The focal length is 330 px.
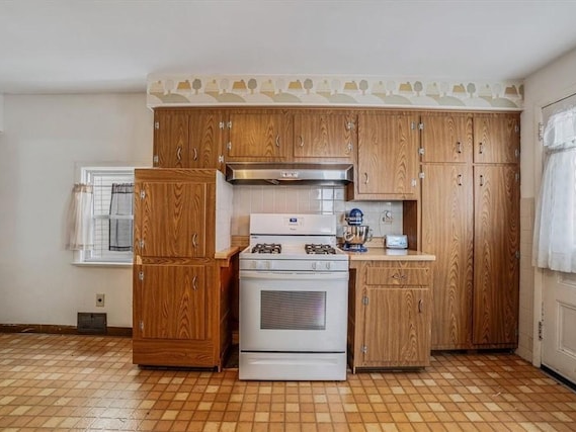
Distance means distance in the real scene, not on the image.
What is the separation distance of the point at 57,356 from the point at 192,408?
1588 mm

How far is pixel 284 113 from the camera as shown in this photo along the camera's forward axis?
2.91 metres

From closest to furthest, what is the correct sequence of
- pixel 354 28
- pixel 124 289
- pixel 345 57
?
pixel 354 28 < pixel 345 57 < pixel 124 289

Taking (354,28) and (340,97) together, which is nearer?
(354,28)

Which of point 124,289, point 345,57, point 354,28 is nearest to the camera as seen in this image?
point 354,28

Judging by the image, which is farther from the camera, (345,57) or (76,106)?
(76,106)

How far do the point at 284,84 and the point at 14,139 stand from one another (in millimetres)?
2897

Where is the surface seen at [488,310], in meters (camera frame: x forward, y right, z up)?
(2.86, 1.76, -0.82)

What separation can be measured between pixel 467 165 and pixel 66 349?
3.97m

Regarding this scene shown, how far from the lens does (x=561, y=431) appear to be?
6.10 ft

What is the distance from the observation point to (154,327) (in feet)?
8.25

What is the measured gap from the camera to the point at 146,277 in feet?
8.23

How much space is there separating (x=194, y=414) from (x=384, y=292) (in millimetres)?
1531

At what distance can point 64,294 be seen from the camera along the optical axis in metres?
3.39

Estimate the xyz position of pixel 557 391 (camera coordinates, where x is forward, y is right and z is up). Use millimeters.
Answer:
(2308, 1902, -1236)

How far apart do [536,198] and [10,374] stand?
437 centimetres

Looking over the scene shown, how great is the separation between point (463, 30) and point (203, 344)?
9.39ft

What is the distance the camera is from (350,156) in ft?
9.51

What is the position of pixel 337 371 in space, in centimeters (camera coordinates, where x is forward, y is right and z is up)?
(240, 36, -114)

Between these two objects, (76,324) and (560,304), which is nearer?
(560,304)

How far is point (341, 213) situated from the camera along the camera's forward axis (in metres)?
3.17

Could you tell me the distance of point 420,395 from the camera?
2229 mm

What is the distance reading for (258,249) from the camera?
106 inches
